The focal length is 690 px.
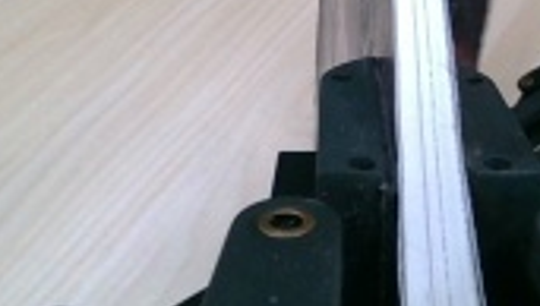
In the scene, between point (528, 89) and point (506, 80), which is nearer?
point (528, 89)

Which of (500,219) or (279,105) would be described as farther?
(279,105)

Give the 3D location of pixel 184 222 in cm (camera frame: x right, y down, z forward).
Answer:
(-4.3, 3.5, 36.7)

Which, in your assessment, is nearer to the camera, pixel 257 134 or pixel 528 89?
pixel 528 89

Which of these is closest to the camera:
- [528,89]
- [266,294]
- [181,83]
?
[266,294]

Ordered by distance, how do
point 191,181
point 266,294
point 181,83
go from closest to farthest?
1. point 266,294
2. point 191,181
3. point 181,83

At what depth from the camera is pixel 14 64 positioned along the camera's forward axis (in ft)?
1.428

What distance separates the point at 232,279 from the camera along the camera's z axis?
67 millimetres

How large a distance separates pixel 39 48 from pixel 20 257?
14.4 centimetres

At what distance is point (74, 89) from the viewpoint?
0.422m

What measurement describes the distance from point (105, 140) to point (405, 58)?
0.333 metres

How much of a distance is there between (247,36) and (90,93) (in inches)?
4.02

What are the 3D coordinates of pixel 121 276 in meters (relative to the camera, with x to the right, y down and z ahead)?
(-0.071, 0.059, 0.352)

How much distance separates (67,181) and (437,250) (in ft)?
1.107

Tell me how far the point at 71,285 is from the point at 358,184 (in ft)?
0.972

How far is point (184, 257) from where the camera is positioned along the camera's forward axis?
1.167 feet

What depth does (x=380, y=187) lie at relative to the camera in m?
0.079

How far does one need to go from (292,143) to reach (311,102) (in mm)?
32

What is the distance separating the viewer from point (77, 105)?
0.414 m

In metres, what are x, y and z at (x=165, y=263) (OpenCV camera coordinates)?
(-0.050, 0.054, 0.354)

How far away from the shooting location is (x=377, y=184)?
80 mm

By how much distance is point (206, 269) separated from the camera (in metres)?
0.351

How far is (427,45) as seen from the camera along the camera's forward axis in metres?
0.085
